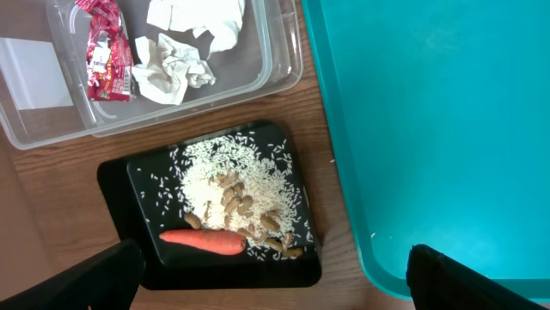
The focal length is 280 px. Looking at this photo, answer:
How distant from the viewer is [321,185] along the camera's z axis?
30.9 cm

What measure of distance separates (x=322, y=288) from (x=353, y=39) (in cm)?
28.4

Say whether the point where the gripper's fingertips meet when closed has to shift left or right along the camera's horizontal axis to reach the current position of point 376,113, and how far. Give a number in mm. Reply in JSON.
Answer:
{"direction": "right", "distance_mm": 99}

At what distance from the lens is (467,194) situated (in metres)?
0.26

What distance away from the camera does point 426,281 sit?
0.277 ft

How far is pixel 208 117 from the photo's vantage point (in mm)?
336

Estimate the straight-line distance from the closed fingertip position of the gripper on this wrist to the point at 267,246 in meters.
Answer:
0.26

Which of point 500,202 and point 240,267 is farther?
point 240,267

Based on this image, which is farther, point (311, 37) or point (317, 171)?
point (317, 171)

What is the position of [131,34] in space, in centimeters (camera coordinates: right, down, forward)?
(-17.3, -14.5, 33.1)

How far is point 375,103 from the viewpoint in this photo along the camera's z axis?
0.886ft

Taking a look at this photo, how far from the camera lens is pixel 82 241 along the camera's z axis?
474 mm

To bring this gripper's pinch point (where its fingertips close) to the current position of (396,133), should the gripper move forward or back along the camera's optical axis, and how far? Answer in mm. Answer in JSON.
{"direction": "forward", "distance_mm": 175}

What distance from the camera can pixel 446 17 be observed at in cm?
23.6

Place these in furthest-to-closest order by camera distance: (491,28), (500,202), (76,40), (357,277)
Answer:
(76,40) → (357,277) → (500,202) → (491,28)

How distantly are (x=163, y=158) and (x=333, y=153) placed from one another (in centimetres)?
22.2

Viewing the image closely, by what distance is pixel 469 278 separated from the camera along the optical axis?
6.9 cm

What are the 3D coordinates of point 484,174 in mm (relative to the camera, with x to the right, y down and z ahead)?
(191, 17, 254)

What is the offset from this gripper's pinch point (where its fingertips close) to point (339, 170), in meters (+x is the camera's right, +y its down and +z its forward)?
(0.065, -0.018, 0.187)

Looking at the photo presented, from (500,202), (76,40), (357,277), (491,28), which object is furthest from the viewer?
(76,40)

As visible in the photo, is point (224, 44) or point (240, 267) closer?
point (224, 44)

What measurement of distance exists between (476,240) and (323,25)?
10.06 inches

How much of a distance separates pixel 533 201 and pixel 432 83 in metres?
0.14

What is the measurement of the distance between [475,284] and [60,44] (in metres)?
0.47

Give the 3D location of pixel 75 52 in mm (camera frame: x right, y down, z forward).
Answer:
(-263, -135, 361)

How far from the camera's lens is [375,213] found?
29.5 centimetres

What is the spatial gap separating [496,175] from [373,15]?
18.3 cm
